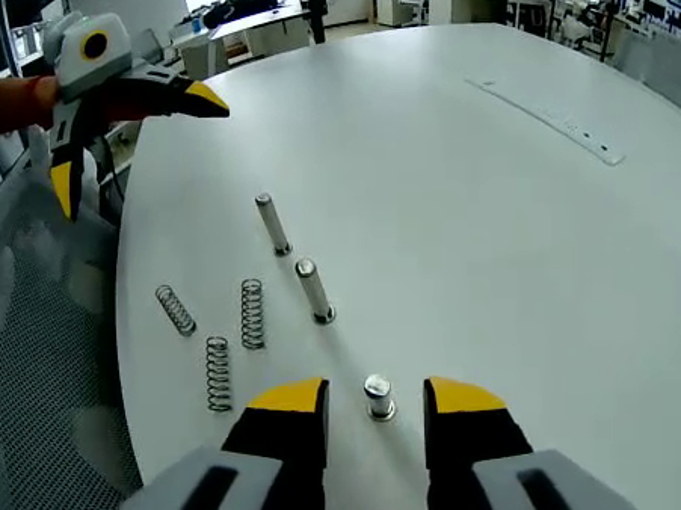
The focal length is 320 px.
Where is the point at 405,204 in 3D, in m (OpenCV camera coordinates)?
(0.059, -0.046, 0.284)

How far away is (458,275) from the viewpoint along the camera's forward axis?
22.9 cm

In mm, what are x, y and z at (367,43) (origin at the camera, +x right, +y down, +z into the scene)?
(55, -531, 674)

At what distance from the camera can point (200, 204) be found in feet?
1.08

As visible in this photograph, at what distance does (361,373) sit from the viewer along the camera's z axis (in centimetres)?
19.4

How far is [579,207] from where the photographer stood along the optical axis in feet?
0.82

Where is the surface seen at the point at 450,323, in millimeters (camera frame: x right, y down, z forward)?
(74, 48, 205)

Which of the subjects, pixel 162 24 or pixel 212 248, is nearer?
pixel 212 248

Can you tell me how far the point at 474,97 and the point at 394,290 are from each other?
0.36 m

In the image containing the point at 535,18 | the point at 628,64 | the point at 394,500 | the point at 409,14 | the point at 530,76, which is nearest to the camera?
the point at 394,500

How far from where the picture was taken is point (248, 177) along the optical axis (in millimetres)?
346

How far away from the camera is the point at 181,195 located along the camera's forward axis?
34.5cm

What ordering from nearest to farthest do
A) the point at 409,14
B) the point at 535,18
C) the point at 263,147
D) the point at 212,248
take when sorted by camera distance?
1. the point at 212,248
2. the point at 263,147
3. the point at 535,18
4. the point at 409,14

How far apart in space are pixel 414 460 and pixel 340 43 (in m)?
0.87

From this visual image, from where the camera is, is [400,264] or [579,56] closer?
[400,264]

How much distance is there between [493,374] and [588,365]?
7.4cm

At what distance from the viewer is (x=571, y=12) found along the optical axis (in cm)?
227.5

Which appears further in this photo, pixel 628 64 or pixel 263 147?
pixel 628 64

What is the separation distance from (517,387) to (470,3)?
13.747 feet

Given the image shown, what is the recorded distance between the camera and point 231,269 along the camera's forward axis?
263mm

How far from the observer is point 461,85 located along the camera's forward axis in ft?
1.48

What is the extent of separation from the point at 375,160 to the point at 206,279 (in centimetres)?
21.0

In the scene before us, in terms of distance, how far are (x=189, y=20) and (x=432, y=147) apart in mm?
2698
